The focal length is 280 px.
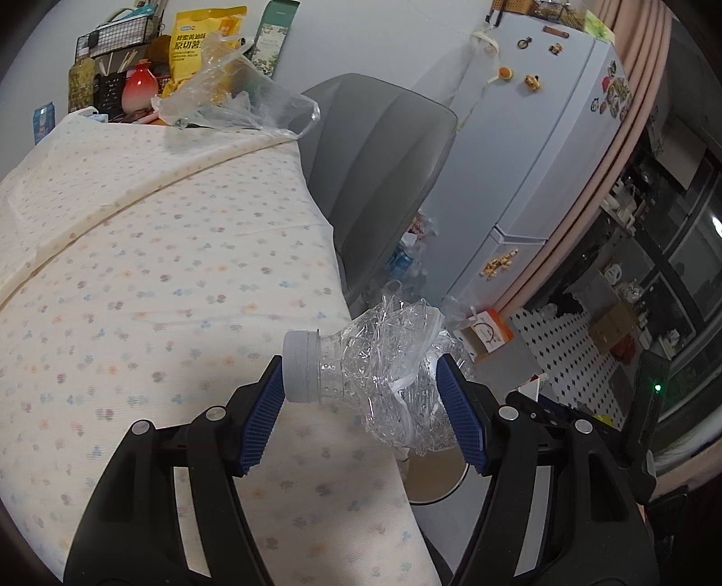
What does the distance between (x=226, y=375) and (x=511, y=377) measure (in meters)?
1.424

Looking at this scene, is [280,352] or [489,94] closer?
[280,352]

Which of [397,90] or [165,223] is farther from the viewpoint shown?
[397,90]

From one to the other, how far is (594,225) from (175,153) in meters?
1.836

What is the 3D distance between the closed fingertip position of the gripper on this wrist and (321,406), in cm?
6.0

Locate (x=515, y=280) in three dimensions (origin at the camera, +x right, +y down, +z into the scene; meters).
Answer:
(0.782, -0.042, 1.253)

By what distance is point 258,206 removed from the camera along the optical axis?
0.937 ft

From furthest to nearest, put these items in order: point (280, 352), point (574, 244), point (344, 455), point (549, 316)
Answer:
point (549, 316), point (574, 244), point (280, 352), point (344, 455)

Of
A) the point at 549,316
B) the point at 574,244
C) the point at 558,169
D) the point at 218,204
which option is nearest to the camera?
the point at 218,204

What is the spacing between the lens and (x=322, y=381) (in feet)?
0.376

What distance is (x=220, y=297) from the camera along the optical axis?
195 millimetres

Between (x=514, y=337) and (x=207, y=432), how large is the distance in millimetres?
1681

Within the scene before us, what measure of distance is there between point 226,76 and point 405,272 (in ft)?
2.959

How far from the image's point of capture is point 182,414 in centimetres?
12.9

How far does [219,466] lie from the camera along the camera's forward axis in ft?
0.166

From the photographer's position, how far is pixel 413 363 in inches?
4.46

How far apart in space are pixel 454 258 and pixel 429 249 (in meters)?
0.151

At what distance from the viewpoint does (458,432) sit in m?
0.083

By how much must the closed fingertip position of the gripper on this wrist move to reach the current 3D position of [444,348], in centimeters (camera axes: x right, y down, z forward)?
(4.3, -0.4, 0.4)

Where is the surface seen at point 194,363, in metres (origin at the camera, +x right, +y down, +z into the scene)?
(-0.109, 0.049, 0.154)

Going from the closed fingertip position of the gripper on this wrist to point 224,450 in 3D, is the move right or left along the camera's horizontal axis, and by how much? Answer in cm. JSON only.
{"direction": "left", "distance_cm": 3.7}

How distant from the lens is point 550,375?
4.343ft

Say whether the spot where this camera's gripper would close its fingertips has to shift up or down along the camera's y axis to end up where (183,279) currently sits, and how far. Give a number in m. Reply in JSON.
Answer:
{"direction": "up", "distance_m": 0.042}

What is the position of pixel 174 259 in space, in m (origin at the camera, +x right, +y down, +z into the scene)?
(-0.161, -0.026, 0.200)

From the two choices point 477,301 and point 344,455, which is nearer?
point 344,455

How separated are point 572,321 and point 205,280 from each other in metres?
2.549

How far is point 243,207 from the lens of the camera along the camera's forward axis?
0.276 m
